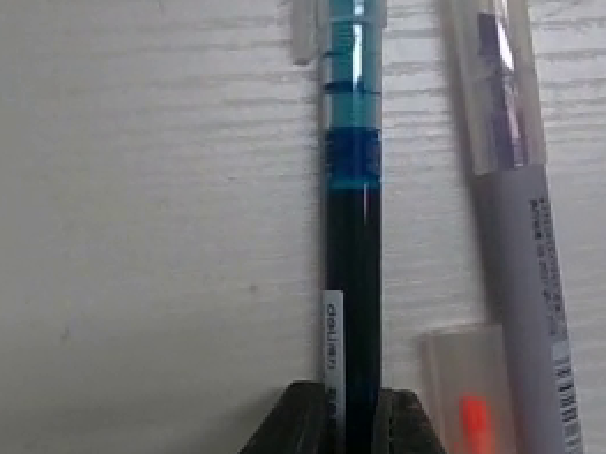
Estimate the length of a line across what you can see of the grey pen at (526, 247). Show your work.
Physical span: about 1.1 cm
Edge pixels: (485, 254), (553, 244)
Span in the image = sqrt((553 - 485)^2 + (254 - 244)^2) = 69 px
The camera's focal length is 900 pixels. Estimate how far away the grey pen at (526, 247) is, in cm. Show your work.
Depth = focal length * physical span / span in the image = 900 * 1.1 / 69 = 14.3 cm
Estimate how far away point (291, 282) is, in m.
0.15
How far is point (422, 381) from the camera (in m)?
0.15
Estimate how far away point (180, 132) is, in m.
0.15
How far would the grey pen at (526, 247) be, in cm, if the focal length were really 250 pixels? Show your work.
Depth = focal length * physical span / span in the image = 250 * 1.1 / 69 = 4.0 cm
